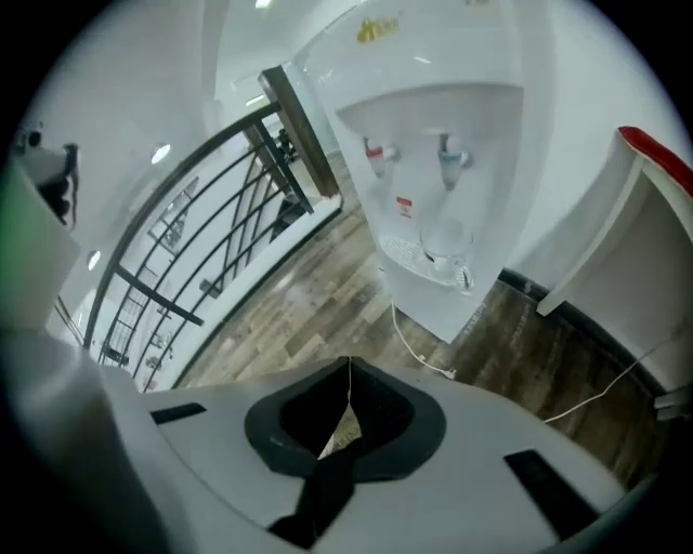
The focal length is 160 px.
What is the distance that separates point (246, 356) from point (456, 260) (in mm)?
1223

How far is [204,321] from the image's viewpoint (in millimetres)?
1100

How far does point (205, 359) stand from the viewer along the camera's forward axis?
3.305 ft

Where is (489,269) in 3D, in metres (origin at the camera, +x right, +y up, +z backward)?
(0.231, 0.011, -0.217)

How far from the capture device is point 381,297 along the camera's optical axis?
0.834 meters

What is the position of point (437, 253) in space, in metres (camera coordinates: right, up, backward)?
(0.185, 0.047, -0.312)

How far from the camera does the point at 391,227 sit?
366mm

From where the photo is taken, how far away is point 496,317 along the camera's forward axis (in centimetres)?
54.2

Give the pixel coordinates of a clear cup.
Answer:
(444, 239)

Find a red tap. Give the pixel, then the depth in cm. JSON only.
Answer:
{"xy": [374, 153], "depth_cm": 19.4}

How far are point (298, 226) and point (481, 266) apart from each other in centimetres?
146.8

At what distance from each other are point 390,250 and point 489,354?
579 mm

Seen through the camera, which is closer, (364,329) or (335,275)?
(364,329)

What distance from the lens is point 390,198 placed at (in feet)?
0.977

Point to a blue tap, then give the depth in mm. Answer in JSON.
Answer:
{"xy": [452, 159], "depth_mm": 145}

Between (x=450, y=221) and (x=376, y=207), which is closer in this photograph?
(x=450, y=221)

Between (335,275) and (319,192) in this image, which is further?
(319,192)

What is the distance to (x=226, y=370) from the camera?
89.7 centimetres

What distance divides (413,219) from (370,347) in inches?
23.59

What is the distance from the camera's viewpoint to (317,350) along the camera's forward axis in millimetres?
795
